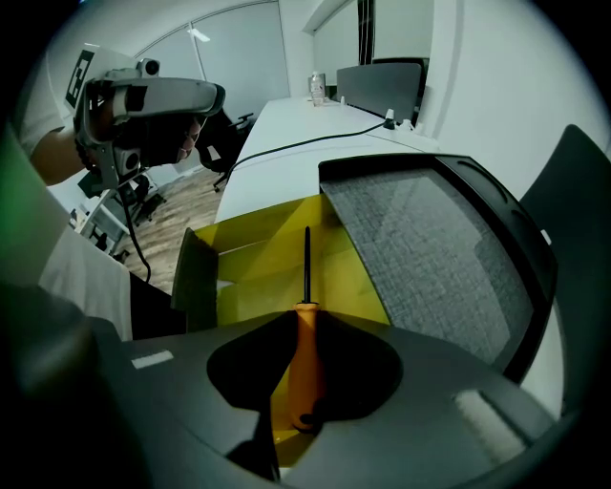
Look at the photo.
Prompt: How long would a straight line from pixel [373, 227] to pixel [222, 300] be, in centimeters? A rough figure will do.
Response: 16 centimeters

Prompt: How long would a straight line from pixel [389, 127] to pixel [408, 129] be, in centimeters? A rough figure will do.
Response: 7 centimeters

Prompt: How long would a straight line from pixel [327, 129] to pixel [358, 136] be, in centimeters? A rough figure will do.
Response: 11 centimeters

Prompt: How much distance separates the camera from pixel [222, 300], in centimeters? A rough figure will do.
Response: 13 centimeters

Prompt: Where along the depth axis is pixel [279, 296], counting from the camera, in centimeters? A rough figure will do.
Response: 13 centimeters

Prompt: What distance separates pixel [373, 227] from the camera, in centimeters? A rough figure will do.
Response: 9 centimeters

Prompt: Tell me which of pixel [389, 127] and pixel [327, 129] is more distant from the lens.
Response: pixel [327, 129]

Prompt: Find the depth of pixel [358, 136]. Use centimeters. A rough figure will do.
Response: 35 centimeters

